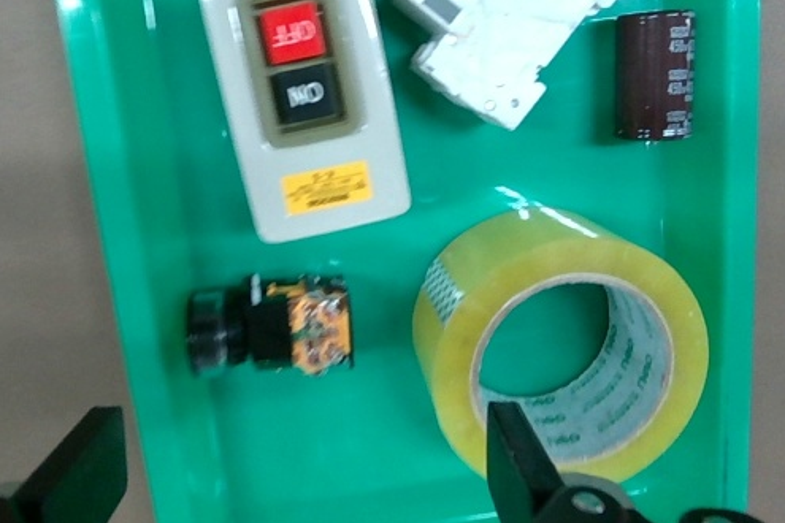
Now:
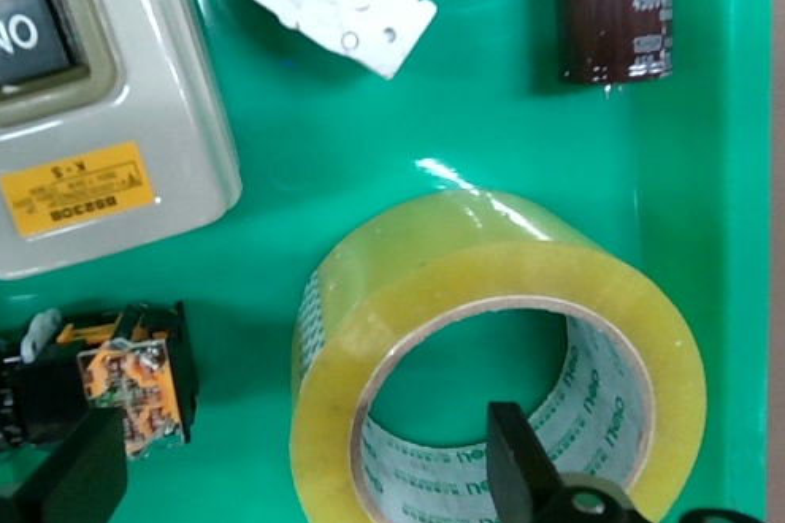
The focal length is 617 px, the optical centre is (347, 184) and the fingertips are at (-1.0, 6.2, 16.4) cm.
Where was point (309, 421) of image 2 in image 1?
[448, 350]
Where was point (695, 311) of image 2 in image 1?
[702, 300]
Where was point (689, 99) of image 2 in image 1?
[701, 153]
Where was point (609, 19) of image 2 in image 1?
[651, 99]
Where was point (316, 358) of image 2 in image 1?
[456, 308]
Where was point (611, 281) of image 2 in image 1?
[648, 268]
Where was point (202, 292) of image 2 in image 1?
[355, 268]
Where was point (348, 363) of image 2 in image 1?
[476, 312]
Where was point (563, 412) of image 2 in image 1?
[605, 372]
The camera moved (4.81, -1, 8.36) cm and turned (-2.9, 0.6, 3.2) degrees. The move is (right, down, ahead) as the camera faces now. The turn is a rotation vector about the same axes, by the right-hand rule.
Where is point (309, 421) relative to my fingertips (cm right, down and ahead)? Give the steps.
Match in image 1: (448, 350)
Lens distortion: small
Without the rotation = (448, 350) rotated by (2.9, -0.6, -3.2) degrees = (448, 311)
Parallax in x = 448 - 309 = 139 px
Pixels from centre = 448 - 347 = 101 px
Depth = (focal length · move right - pixels from centre · move ahead) / parallax = (617 · 4.81 - 101 · 8.36) / 139 = (2967.77 - 844.36) / 139 = 2123.41 / 139 = 15.3 cm
Right of the camera = (x - centre x) · depth / focal length = (309 - 347) · 15.3 / 617 = -0.9 cm
Down from the camera = (y - centre y) · depth / focal length = (421 - 184) · 15.3 / 617 = 5.9 cm
From the fingertips = (right, down, depth) - fingertips = (-0.9, 5.9, 15.3) - (-1.0, 6.2, 16.4) = (0.1, -0.3, -1.1) cm
Between the fingers? yes
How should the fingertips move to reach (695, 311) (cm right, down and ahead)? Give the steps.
Match in image 1: (702, 300)
Lens distortion: small
Without the rotation = (702, 300) rotated by (2.9, -0.6, -3.2) degrees = (696, 248)
Parallax in y = 248 - 311 = -63 px
Pixels from centre = 248 - 184 = 64 px
Depth = (focal length · move down - pixels from centre · move ahead) / parallax = (617 · (-1) - 64 · 8.36) / (-63) = (-617 - 535.04) / (-63) = -1152.04 / (-63) = 18.3 cm
Right of the camera = (x - centre x) · depth / focal length = (695 - 347) · 18.3 / 617 = 10.3 cm
Down from the camera = (y - centre y) · depth / focal length = (311 - 184) · 18.3 / 617 = 3.8 cm
From the fingertips = (right, down, depth) - fingertips = (10.3, 3.8, 18.3) - (-1.0, 6.2, 16.4) = (11.3, -2.4, 1.9) cm
Between the fingers? no
